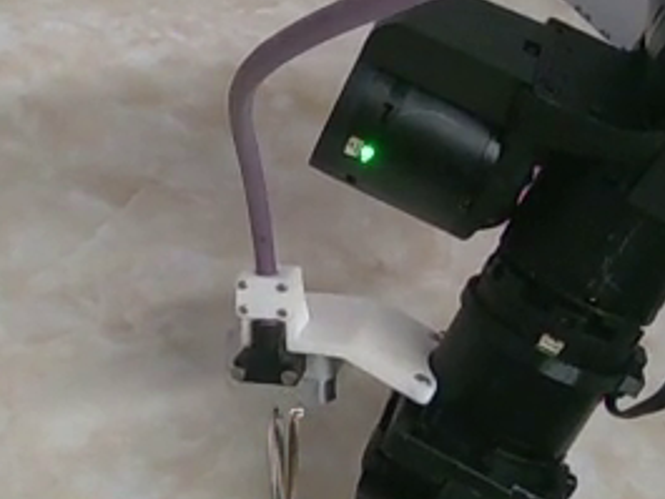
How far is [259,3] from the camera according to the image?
0.668 m

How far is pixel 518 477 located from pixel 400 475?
4.0cm

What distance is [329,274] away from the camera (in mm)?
521

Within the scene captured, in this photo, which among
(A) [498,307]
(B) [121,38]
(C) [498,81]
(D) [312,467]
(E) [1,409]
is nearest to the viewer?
(C) [498,81]

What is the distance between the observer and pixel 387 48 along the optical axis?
11.56 inches

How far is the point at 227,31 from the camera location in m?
0.632

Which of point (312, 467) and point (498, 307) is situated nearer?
point (498, 307)

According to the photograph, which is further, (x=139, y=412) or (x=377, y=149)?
(x=139, y=412)

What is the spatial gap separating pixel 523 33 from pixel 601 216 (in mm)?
60

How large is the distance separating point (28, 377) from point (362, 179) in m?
0.183

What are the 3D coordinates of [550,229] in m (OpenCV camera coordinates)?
(0.067, -0.006, 0.310)

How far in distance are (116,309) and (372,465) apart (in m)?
0.161

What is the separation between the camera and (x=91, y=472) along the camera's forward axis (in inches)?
15.49

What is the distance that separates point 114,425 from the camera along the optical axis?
0.412 m

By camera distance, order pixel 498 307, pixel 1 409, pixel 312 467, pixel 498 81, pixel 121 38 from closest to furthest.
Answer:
1. pixel 498 81
2. pixel 498 307
3. pixel 1 409
4. pixel 312 467
5. pixel 121 38

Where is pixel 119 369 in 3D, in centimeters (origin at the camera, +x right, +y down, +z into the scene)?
(-9.3, 5.2, 42.9)

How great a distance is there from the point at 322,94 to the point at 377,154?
329 millimetres

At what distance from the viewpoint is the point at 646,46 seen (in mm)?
274

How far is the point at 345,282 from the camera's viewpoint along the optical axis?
0.522 m

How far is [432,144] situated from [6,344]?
0.218 m

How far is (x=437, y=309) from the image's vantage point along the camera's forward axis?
0.535 m

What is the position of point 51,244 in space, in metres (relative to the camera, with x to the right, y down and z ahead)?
(-0.133, -0.002, 0.461)
